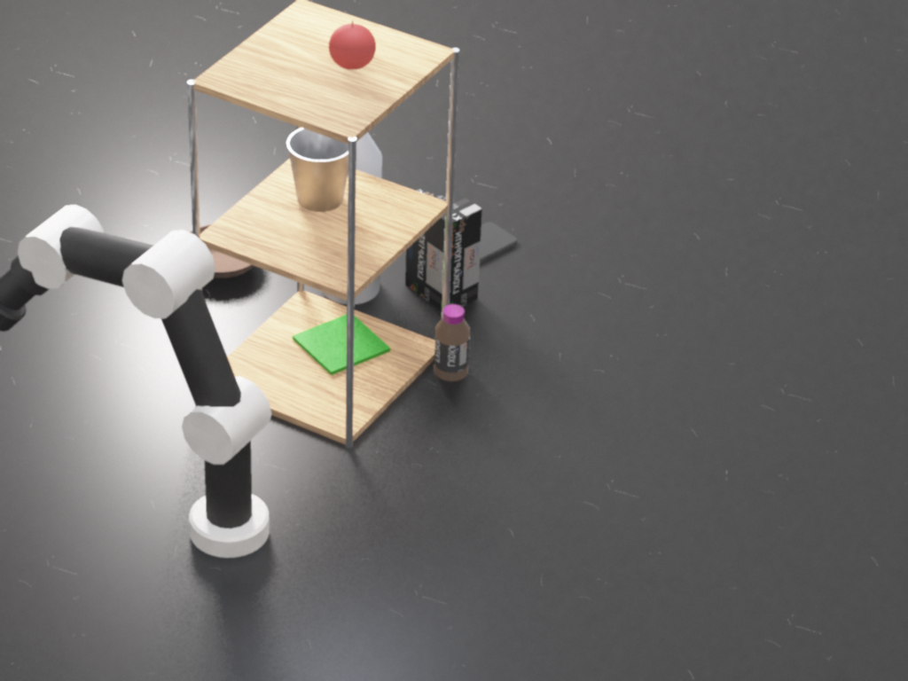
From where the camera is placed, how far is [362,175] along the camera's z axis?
12.277 feet

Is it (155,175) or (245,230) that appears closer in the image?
(245,230)

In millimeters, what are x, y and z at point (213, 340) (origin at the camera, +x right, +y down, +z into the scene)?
(-303, -1, 3333)

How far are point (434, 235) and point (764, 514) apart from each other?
0.656 m

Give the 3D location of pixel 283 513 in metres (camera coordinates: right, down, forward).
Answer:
(-0.229, 0.232, 3.550)

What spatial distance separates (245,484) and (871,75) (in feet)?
5.166

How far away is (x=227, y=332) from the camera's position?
12.685 feet

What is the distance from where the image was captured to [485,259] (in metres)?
4.027

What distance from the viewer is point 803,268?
4042 millimetres

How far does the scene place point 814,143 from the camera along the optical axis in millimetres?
4323

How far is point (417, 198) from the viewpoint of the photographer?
12.140 ft

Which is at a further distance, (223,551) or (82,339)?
(82,339)

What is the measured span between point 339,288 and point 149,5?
4.111 feet

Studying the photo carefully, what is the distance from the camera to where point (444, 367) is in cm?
377.9

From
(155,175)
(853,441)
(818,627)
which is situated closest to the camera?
(818,627)

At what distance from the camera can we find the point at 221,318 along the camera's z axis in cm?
389.2

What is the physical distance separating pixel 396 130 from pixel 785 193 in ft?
2.089
